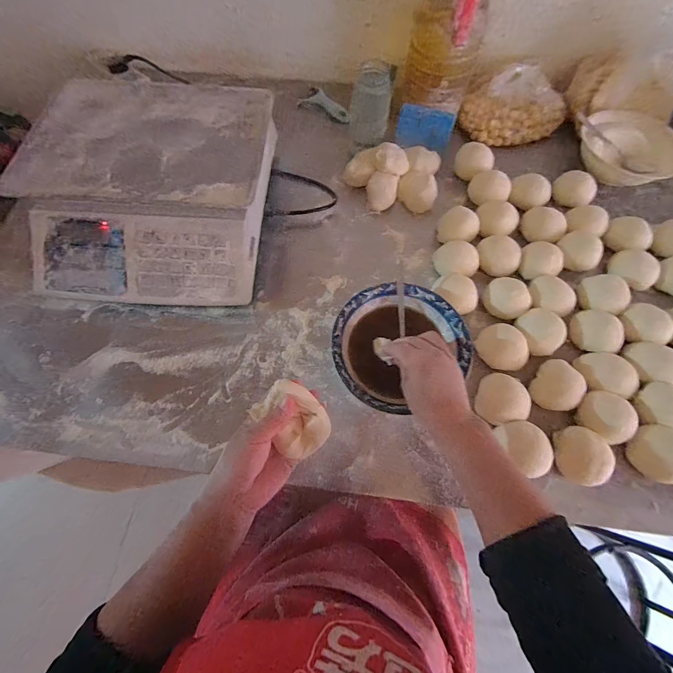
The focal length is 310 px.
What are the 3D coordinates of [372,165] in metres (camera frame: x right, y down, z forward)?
(0.063, -0.296, 0.546)

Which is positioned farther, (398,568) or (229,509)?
(398,568)

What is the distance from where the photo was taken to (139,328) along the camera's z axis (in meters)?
0.47

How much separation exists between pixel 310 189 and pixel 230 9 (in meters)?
0.38

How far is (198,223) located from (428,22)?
487 mm

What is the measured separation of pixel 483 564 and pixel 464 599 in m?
0.26

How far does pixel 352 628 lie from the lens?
0.847 feet

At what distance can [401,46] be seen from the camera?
1.978ft

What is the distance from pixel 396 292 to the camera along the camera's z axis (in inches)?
17.14

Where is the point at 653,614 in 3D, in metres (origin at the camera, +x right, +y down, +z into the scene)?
(0.976, 0.856, 0.969)

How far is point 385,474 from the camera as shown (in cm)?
39.3

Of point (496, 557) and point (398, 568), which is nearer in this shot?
point (496, 557)

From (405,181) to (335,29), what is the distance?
0.34 m

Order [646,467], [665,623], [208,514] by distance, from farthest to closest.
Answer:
[665,623]
[646,467]
[208,514]

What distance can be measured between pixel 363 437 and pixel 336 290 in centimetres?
22.2

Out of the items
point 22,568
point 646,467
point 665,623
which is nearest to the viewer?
point 646,467

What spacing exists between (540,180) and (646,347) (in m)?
0.30

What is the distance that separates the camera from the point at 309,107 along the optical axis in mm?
648

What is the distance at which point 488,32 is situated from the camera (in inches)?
22.61

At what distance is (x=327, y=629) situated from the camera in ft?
0.82

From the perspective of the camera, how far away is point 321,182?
0.58 metres

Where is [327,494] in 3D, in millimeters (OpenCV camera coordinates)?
(-16, 294, 585)

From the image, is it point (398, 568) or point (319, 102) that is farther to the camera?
point (319, 102)
